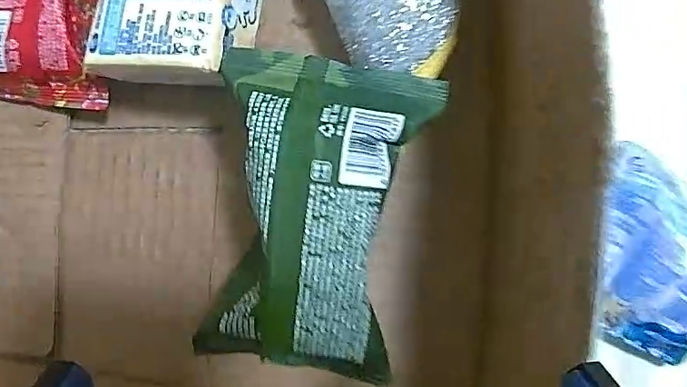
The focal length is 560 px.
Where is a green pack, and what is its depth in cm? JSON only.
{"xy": [330, 127], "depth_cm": 19.3}
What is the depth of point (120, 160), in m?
0.26
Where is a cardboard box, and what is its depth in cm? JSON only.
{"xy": [23, 238], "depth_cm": 26.2}
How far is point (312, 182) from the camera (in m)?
0.19
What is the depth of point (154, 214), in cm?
25.5
